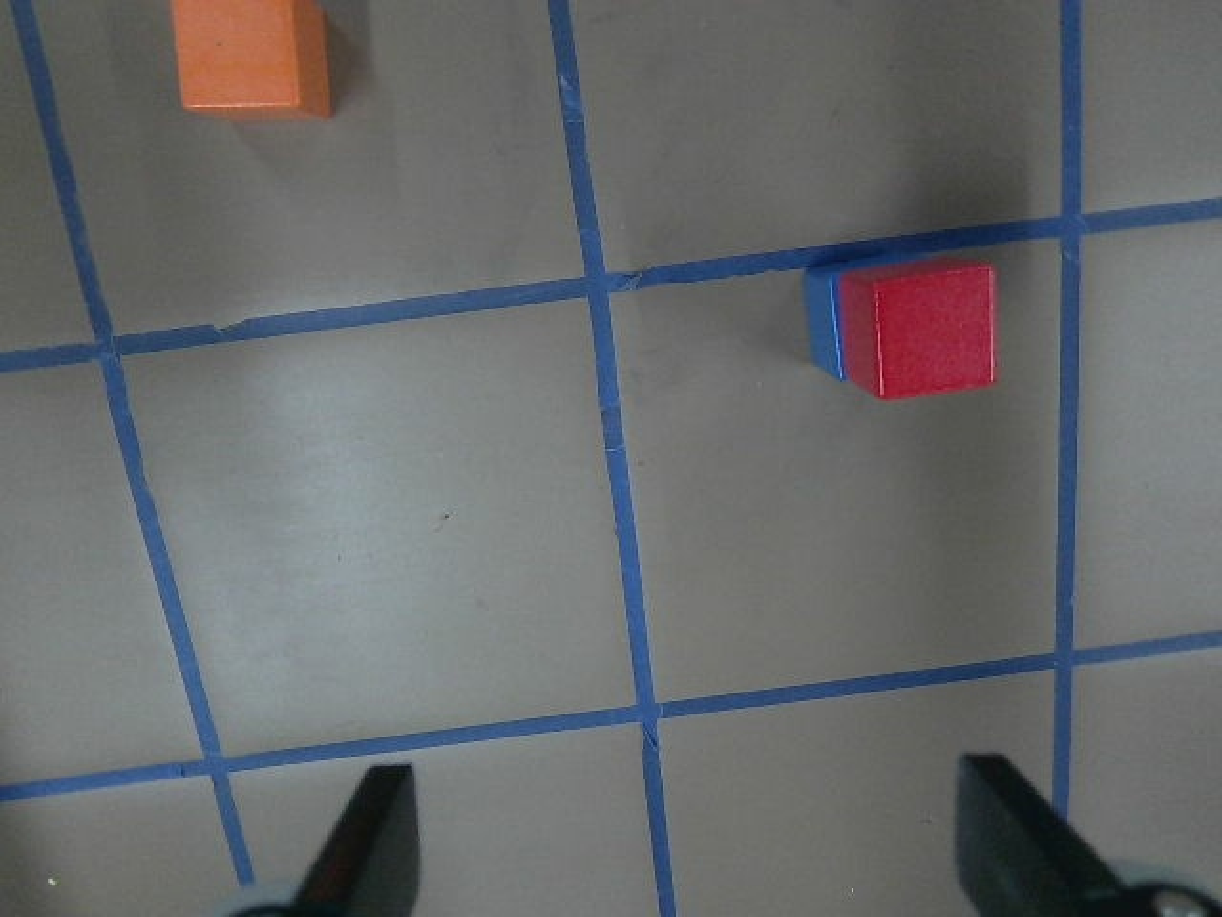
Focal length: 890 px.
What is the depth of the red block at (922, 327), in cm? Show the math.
Physical span ≈ 6.0 cm
Opposite edges: (843, 337), (993, 319)
Apparent span = √((993 - 843)² + (337 - 319)²) = 151 px
Depth = focal length · physical span / apparent span = 890 · 6.0 / 151 = 35.4 cm
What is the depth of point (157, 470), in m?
0.459
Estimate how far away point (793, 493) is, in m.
0.474
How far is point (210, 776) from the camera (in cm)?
50.7
